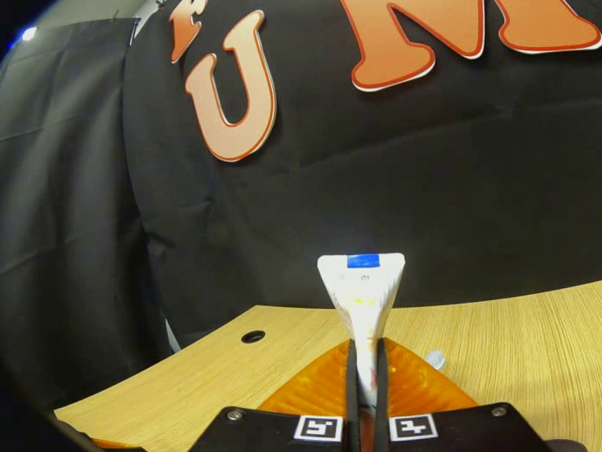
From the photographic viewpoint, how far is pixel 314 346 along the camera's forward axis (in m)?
0.386

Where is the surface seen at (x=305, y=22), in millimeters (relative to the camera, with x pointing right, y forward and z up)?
(-18, 315, 350)

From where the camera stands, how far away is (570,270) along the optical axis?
0.745ft

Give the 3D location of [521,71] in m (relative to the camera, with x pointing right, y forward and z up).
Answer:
(0.226, 0.181, 0.196)

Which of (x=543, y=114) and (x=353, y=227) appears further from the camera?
(x=353, y=227)

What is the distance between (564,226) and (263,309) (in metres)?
0.591

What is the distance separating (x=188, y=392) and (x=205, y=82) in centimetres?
64.9

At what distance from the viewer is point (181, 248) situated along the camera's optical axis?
26.64 inches

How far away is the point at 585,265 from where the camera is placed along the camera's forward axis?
210 mm

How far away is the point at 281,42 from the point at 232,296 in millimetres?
632

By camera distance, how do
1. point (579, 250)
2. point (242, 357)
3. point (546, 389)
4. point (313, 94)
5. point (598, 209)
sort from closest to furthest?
point (546, 389)
point (598, 209)
point (579, 250)
point (313, 94)
point (242, 357)

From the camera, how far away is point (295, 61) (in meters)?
0.353

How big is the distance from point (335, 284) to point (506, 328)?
0.872 feet

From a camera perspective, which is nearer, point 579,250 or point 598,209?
point 598,209

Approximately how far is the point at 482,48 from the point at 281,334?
1.856ft

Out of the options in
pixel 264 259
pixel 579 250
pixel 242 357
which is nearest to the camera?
pixel 579 250

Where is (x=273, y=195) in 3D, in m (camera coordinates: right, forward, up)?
(-0.050, 0.482, 0.059)

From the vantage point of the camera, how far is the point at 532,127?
204 mm

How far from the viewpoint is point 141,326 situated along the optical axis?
637 mm

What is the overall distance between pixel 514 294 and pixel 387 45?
1.384 feet

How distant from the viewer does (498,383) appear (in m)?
0.174

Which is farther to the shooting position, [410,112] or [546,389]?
[410,112]

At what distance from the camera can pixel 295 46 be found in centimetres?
34.3
